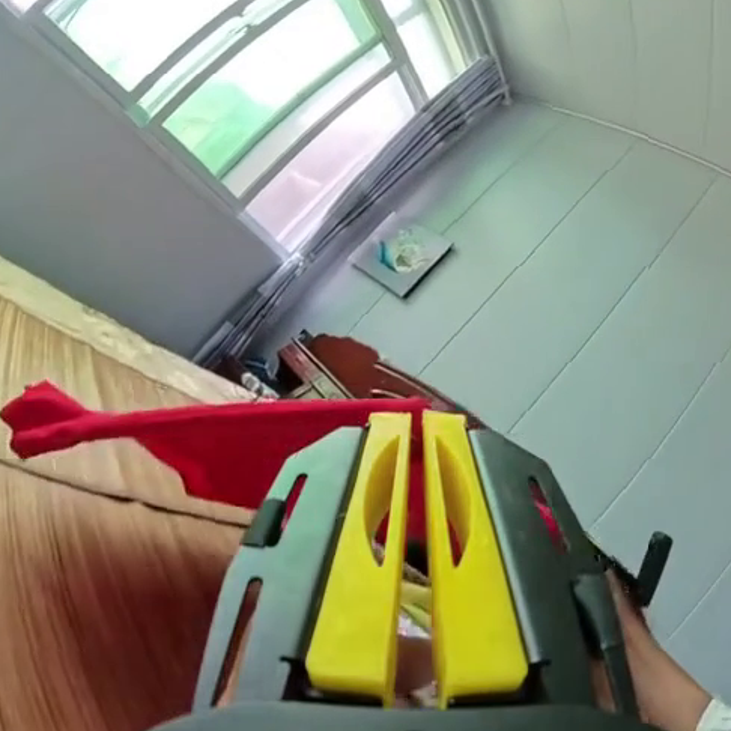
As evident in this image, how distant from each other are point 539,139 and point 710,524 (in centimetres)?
245.0

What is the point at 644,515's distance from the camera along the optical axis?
4.591 feet

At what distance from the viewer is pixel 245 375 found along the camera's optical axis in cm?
212.6

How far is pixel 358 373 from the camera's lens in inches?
88.12

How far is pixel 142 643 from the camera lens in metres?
0.498

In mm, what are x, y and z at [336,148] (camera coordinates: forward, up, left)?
(2488, 1353, 206)

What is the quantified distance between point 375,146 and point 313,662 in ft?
9.725

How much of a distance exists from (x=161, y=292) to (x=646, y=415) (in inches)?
97.56

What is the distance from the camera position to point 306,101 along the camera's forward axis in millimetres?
2207

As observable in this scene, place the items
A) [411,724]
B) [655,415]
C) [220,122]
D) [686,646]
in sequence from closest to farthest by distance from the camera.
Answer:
[411,724] → [686,646] → [655,415] → [220,122]

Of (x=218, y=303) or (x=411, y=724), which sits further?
(x=218, y=303)

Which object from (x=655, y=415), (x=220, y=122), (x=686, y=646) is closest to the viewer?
(x=686, y=646)

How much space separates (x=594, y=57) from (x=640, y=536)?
2.562 meters

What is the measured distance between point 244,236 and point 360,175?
2.590 feet

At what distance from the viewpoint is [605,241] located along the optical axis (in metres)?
1.966

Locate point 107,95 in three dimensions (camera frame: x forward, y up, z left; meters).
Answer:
(1.524, 1.230, 1.174)

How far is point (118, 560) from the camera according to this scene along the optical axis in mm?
610

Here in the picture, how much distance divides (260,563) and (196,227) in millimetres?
2392

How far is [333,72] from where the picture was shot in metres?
2.176

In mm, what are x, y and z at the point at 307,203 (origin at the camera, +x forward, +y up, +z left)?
(2610, 1025, 378)

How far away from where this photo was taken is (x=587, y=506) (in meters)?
1.526

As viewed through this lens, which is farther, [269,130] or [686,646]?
[269,130]
